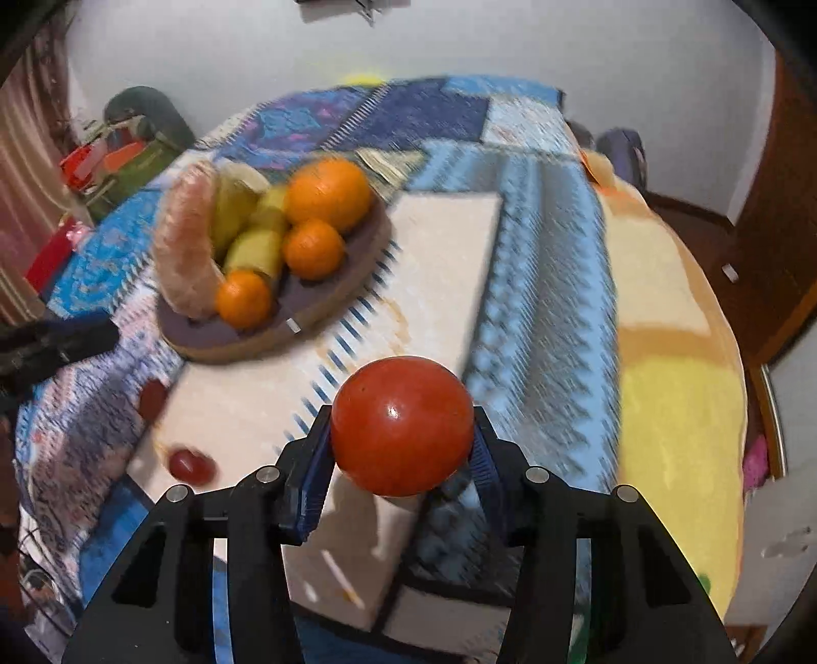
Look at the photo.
the red tomato at <404, 413> aperture needed ... 4.6 cm
3D dist the red tomato at <404, 413> to the red fruit at <191, 467> ... 11.6 cm
the red fruit at <191, 467> distance to camera ... 12.2 cm
the red tomato at <404, 413> distance from viewpoint ... 9.0 cm
